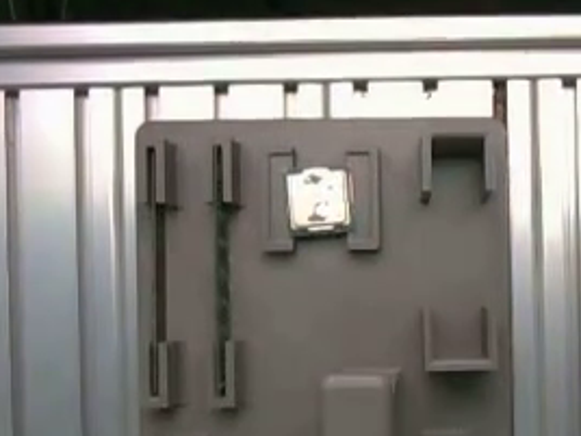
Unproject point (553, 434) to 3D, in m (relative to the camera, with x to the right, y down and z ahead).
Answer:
(0.147, 0.122, 0.460)

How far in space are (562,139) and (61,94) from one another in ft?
0.930

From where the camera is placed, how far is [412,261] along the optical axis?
1.555 feet

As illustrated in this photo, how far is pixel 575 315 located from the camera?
0.464 m

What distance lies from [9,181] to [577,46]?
331mm

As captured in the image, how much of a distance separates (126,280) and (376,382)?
0.211 m

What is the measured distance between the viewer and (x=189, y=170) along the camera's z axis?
49.6 centimetres

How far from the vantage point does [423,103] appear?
489 mm

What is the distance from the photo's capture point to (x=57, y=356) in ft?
1.672

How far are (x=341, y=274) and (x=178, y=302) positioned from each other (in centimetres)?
9.1

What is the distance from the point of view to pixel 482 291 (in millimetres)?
468

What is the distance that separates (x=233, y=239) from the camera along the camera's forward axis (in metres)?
0.491

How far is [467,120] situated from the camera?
457 mm

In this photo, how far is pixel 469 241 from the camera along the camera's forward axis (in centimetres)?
47.2

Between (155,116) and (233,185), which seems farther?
(155,116)

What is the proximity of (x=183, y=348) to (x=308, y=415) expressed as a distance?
7.9cm

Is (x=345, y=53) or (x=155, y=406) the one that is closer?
(x=155, y=406)

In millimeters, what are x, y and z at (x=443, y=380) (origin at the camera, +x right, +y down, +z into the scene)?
(85, 90, 468)

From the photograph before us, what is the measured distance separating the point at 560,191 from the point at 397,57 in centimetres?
11.9

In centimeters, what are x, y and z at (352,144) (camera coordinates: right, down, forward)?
(3.5, -4.0, 48.2)
